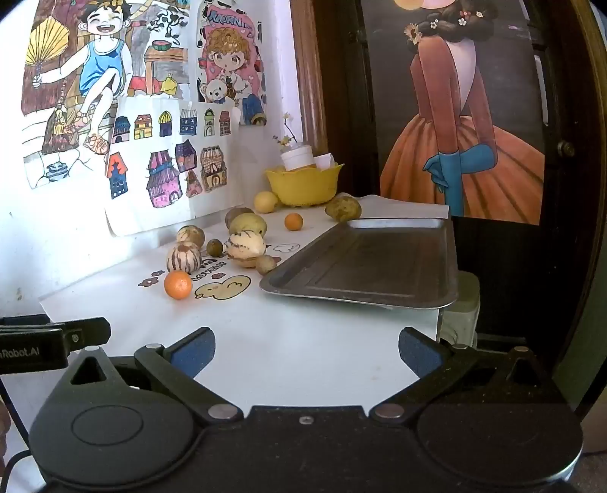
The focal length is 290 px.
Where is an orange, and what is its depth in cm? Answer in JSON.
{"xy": [177, 284], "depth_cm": 29.4}
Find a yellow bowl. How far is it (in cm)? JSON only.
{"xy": [304, 184], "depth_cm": 66.7}
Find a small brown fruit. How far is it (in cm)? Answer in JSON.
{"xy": [264, 264], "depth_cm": 33.9}
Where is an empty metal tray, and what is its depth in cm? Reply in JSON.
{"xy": [372, 262], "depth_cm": 36.4}
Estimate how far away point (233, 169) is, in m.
0.660
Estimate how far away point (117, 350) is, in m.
0.216
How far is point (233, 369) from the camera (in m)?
0.199
